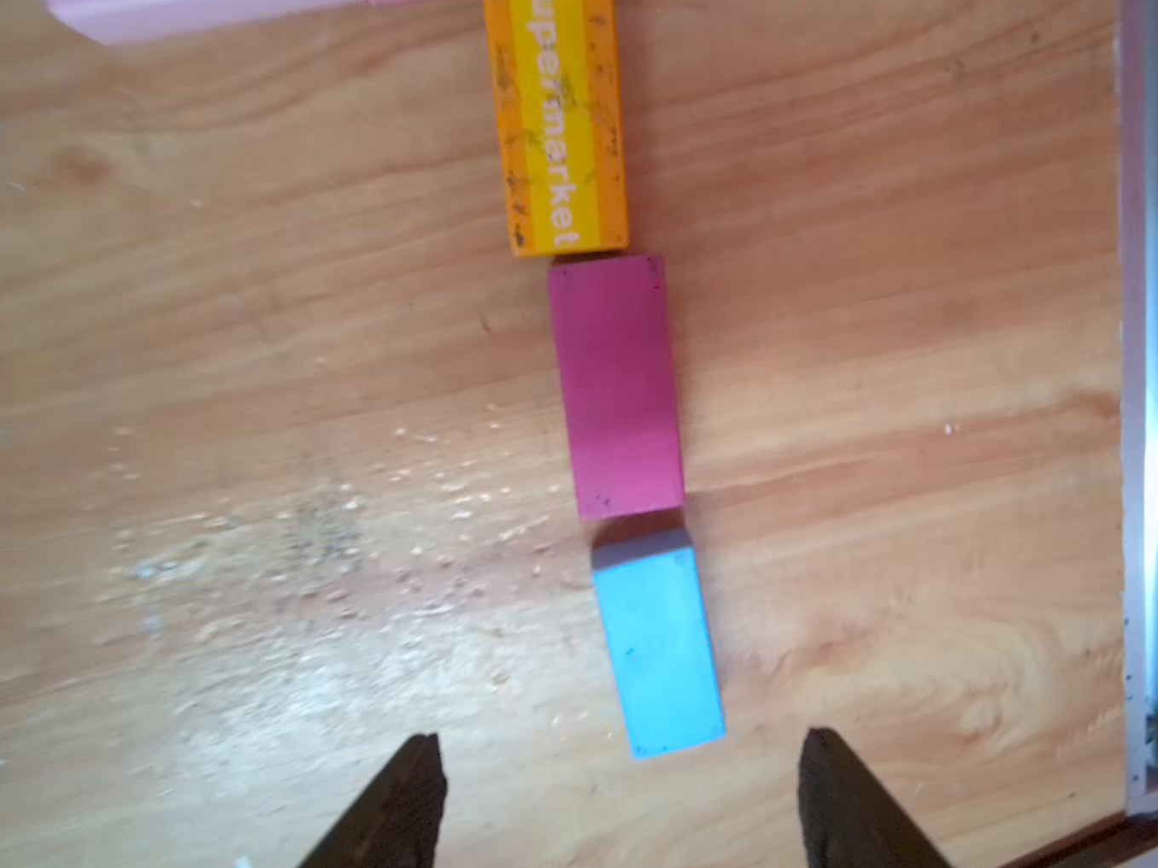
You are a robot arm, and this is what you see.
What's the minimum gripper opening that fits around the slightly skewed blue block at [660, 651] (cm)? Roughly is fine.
3 centimeters
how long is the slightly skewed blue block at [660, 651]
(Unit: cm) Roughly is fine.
6 centimeters
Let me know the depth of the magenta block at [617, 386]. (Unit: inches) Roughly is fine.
6 inches
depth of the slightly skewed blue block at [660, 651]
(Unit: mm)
161 millimeters
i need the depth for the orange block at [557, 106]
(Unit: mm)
132 millimeters
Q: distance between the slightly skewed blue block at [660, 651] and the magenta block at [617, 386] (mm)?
71 millimeters
